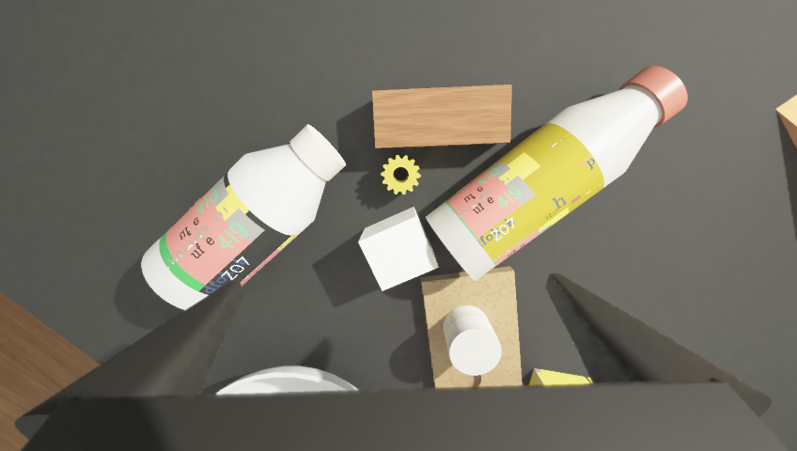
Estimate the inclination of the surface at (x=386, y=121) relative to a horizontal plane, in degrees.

0 deg

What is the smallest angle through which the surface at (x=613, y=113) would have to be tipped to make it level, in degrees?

37 deg

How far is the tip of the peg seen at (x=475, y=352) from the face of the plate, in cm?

3.1 cm

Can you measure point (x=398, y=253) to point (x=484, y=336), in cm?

7.1 cm

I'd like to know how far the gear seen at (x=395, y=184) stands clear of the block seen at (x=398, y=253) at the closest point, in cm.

1.2 cm

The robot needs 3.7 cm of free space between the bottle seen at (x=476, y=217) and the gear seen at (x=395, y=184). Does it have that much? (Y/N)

N

